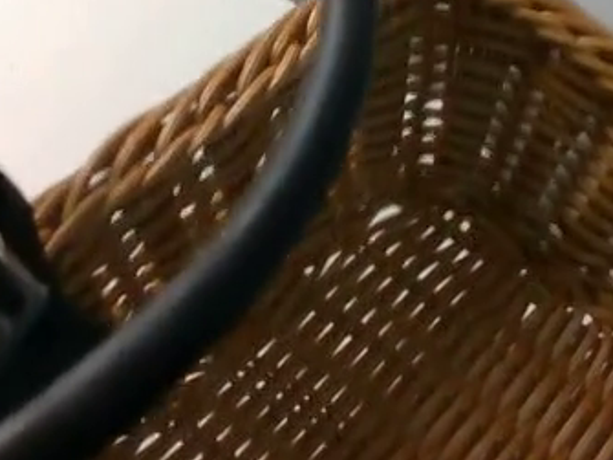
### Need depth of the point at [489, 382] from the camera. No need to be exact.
It's roughly 35 centimetres from the lens.

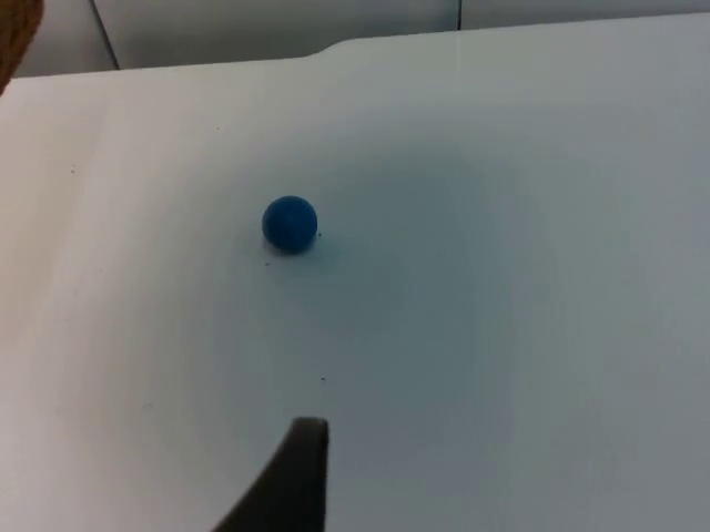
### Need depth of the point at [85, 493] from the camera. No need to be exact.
It's roughly 42 centimetres from the lens.

